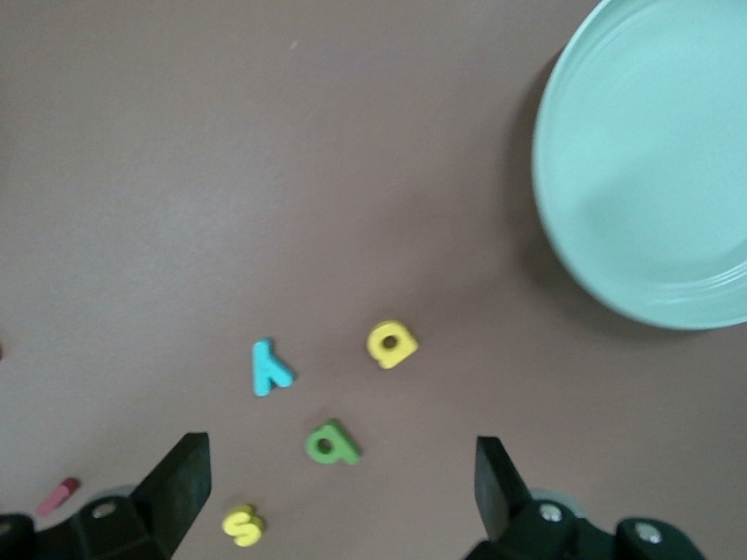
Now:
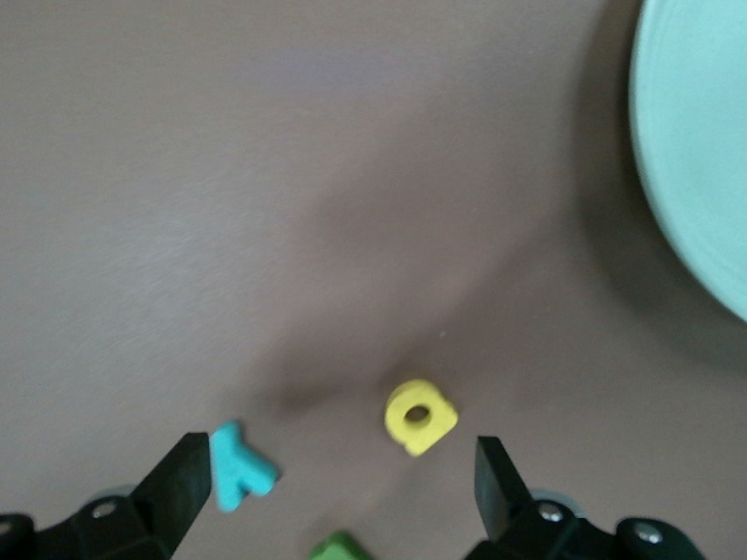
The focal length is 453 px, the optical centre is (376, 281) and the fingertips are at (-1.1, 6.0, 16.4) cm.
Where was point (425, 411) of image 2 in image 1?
[395, 341]
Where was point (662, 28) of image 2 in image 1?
[554, 130]
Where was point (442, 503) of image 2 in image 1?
[403, 403]
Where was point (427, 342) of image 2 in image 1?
[400, 295]
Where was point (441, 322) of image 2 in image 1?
[410, 284]
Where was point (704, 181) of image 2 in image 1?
[584, 217]
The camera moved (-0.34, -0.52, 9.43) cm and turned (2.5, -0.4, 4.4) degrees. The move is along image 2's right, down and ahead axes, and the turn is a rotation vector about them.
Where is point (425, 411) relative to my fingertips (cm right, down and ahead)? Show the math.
Same point in image 1: (395, 341)
Lens distortion: small
Corrected for the turn = (395, 341) rotated by (-2.5, 0.4, -4.4) degrees = (404, 359)
Shift in y = 359 - 411 = -52 px
Pixels from centre = 359 - 281 = 78 px
Depth = (focal length * move down - pixels from centre * move ahead) / shift = (453 * (-0.52) - 78 * 9.43) / (-52) = (-235.56 - 735.54) / (-52) = -971.1 / (-52) = 18.7 cm
Right of the camera = (x - centre x) * depth / focal length = (425 - 376) * 18.7 / 453 = 2.0 cm
Down from the camera = (y - centre y) * depth / focal length = (411 - 281) * 18.7 / 453 = 5.4 cm
Offset = (right, down, depth) - fingertips = (2.0, 5.4, 18.7) - (-1.1, 6.0, 16.4) = (3.1, -0.6, 2.3) cm
Between the fingers? no
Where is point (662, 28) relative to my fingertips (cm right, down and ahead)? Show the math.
Same point in image 1: (554, 130)
Lens distortion: small
Corrected for the turn = (554, 130) rotated by (-2.5, 0.4, -4.4) degrees = (544, 138)
Shift in x = 544 - 662 = -118 px
Pixels from centre = 544 - 376 = 168 px
Depth = (focal length * move right - pixels from centre * move ahead) / shift = (453 * (-0.34) - 168 * 9.43) / (-118) = (-154.02 - 1584.24) / (-118) = -1738.26 / (-118) = 14.7 cm
Right of the camera = (x - centre x) * depth / focal length = (662 - 376) * 14.7 / 453 = 9.3 cm
Down from the camera = (y - centre y) * depth / focal length = (28 - 281) * 14.7 / 453 = -8.2 cm
Offset = (right, down, depth) - fingertips = (9.3, -8.2, 14.7) - (-1.1, 6.0, 16.4) = (10.4, -14.2, -1.7) cm
Between the fingers? no
